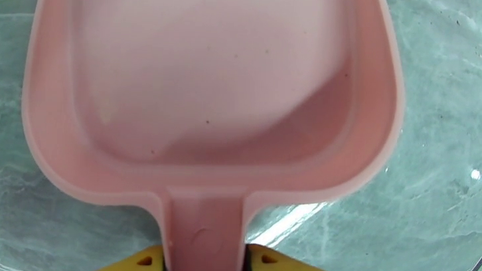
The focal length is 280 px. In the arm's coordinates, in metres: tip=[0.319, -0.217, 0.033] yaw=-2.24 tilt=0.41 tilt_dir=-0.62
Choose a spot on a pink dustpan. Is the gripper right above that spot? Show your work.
Pink dustpan: pixel (213, 80)
Where the gripper would land: (217, 255)
Error right in the picture ~ -0.001 m
Error up in the picture ~ 0.061 m
Picture right, in the arm's axes = (cos(yaw), sin(yaw)) = (cos(-2.24), sin(-2.24)) = (-0.620, -0.784)
Picture up, in the arm's axes = (-sin(yaw), cos(yaw)) = (0.784, -0.620)
Move = error right * picture right + error up * picture up = -0.001 * (-0.620, -0.784) + 0.061 * (0.784, -0.620) = (0.048, -0.037) m
Target = tip + move = (0.319, -0.217) + (0.048, -0.037) = (0.367, -0.254) m
Length of the move = sqrt(0.048**2 + (-0.037)**2) = 0.061 m
Lined up (within 0.02 m)? 0.061 >= 0.02, so no
